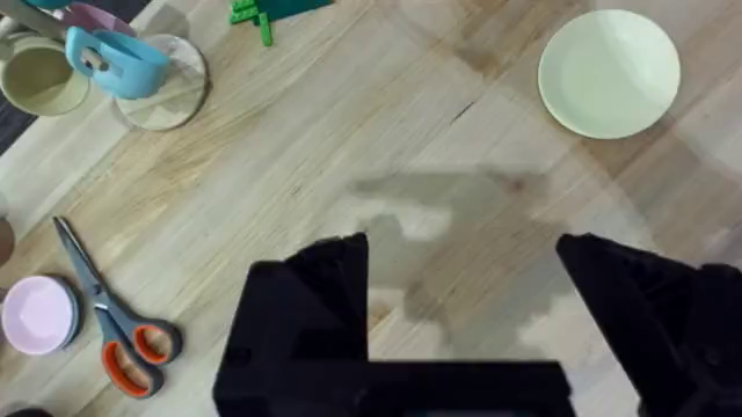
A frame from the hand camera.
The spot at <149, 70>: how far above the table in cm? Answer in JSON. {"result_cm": 9.9}
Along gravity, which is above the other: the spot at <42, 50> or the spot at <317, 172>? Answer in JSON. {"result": "spot at <42, 50>"}
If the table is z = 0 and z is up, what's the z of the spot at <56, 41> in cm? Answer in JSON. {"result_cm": 13.1}
